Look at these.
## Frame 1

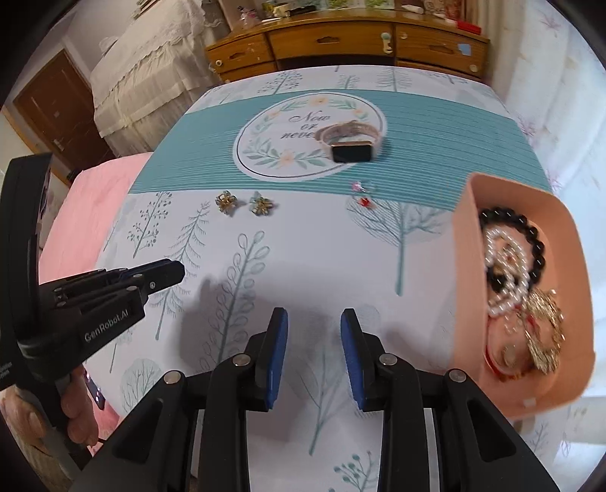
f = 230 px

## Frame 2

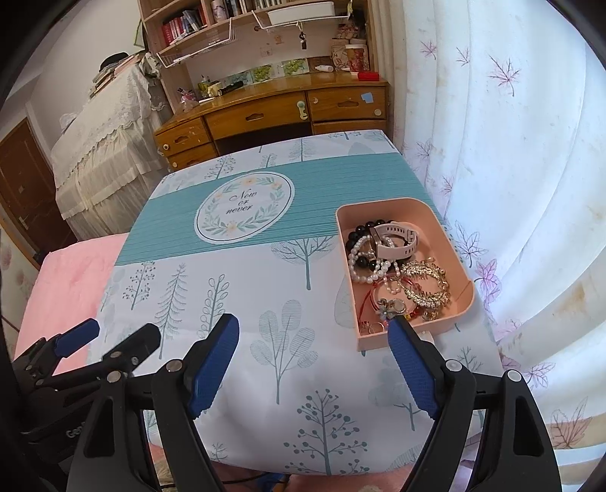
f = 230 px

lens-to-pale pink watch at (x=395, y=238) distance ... 31.3 centimeters
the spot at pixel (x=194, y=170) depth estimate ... 56.9 centimeters
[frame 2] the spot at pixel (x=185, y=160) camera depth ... 107.0 centimeters
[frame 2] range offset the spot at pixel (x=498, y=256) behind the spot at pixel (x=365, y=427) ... 17.7 centimeters
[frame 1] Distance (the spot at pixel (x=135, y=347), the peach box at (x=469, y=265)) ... 32.8 centimeters
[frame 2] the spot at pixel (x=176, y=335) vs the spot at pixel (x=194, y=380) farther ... the spot at pixel (x=176, y=335)
